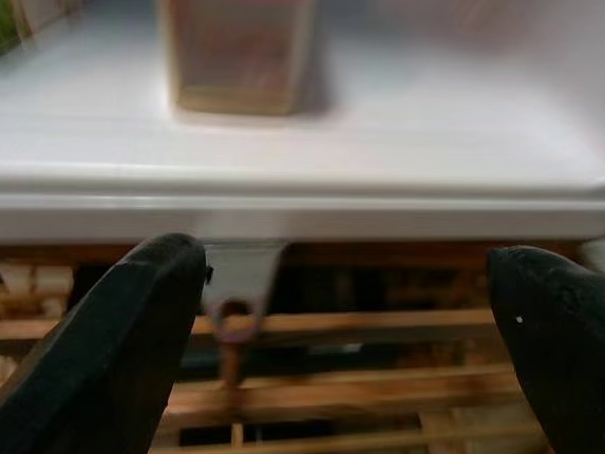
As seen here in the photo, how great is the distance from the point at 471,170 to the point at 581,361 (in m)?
0.120

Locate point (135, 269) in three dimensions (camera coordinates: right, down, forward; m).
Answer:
(-0.029, 0.007, 0.074)

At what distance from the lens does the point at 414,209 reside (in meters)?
0.164

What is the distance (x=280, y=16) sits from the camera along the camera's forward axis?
0.490 feet

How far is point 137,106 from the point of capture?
177 mm

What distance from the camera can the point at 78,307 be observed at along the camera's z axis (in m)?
0.066

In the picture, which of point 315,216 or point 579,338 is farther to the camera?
point 315,216

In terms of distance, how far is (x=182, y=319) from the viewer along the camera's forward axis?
87 millimetres

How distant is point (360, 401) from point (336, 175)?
0.088 metres

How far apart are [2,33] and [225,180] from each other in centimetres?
12.3

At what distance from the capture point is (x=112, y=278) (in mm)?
71

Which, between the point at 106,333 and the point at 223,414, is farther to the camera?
the point at 223,414

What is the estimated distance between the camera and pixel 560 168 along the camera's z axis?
179 millimetres

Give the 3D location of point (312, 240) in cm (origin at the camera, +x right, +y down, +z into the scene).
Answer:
(0.4, 0.5, 17.1)

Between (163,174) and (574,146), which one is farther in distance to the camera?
(574,146)

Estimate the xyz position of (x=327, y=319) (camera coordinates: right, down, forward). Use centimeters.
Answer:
(1.0, 3.7, 17.3)

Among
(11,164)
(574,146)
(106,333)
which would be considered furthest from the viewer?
(574,146)

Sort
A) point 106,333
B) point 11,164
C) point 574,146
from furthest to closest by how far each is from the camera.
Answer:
point 574,146, point 11,164, point 106,333

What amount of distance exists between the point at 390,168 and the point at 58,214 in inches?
4.86

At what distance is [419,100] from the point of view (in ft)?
0.691

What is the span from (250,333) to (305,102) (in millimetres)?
103

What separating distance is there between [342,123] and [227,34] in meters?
0.061

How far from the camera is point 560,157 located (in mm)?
184
